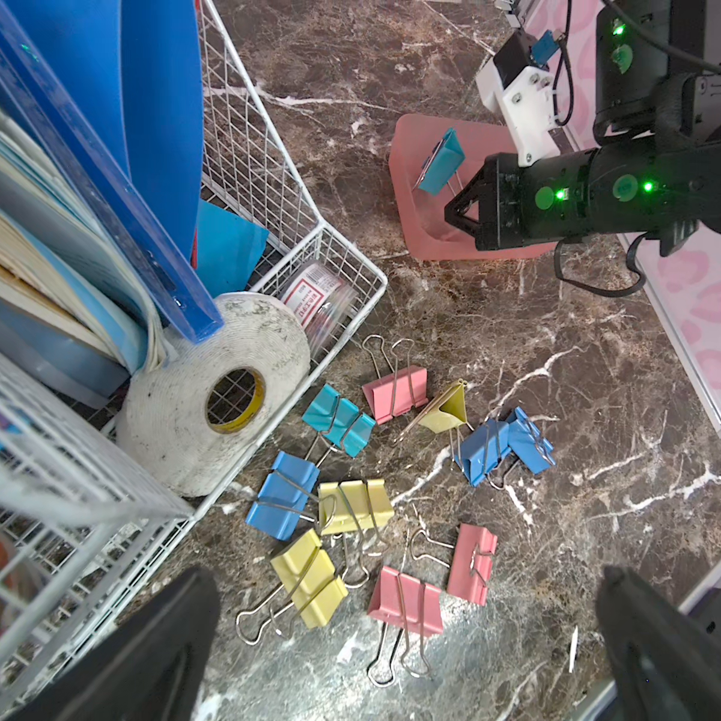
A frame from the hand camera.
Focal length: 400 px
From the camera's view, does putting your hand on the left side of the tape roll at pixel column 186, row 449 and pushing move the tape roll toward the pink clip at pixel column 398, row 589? Yes.
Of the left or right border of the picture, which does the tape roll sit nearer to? Left.
